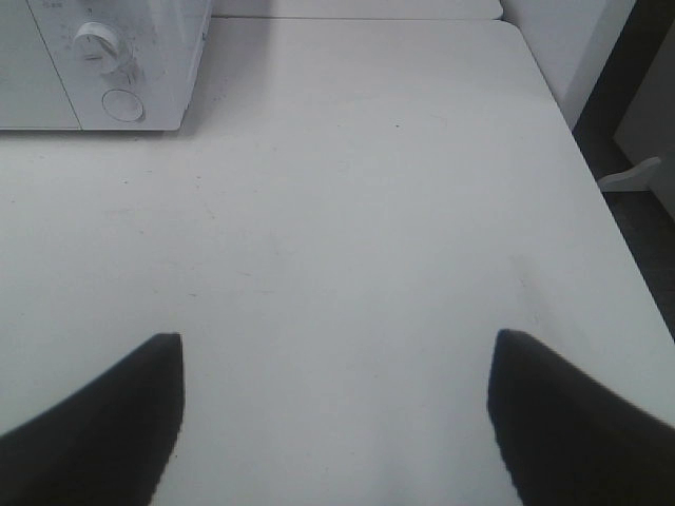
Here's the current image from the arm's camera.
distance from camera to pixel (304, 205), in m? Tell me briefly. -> The estimated depth of pixel (304, 205) from the camera is 0.474 m.
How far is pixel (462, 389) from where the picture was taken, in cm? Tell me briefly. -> The camera sees pixel (462, 389) at a depth of 36.4 cm.
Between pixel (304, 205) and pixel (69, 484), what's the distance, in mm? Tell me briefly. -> Measured in 3D, the distance from pixel (304, 205) to pixel (69, 484) is 408 mm.
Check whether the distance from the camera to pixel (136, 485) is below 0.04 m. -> no
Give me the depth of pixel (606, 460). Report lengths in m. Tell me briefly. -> Relative to the camera, pixel (606, 460) sits at a depth of 0.076 m.
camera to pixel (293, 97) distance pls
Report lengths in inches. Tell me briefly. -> Pixel (293, 97) has a depth from the camera of 22.8 in.
